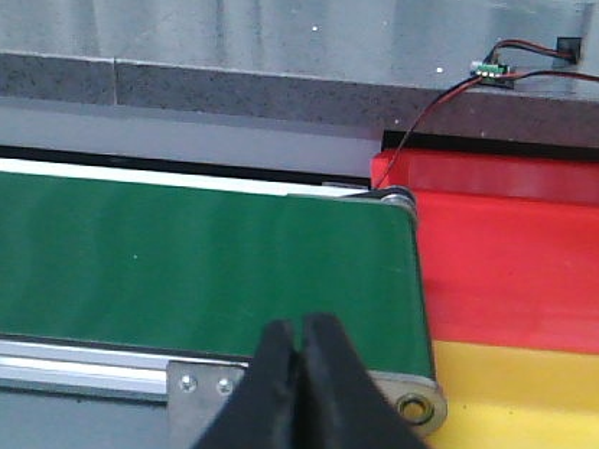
fingertip distance (the red tray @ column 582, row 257) (meters)	0.44
